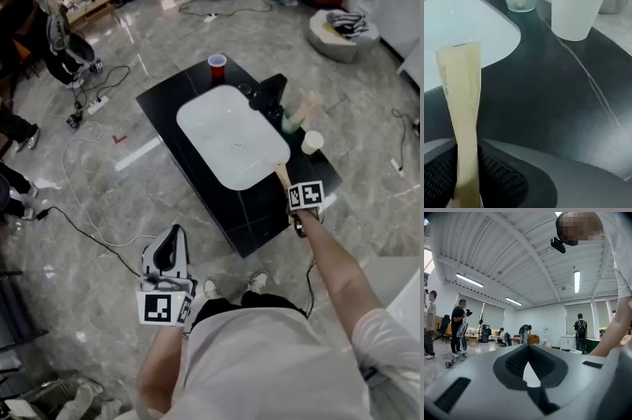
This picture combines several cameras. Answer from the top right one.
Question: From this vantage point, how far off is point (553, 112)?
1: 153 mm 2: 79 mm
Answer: 1

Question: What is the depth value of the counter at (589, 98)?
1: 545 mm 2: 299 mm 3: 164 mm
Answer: 3

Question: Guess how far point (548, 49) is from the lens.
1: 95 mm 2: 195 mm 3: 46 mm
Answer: 2

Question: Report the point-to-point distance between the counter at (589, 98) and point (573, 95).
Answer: 18 mm

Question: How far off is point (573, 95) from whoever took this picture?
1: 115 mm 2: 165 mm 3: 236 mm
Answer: 2

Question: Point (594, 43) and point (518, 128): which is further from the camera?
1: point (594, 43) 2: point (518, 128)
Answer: 1

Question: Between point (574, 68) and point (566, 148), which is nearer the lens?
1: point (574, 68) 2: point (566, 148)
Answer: 2

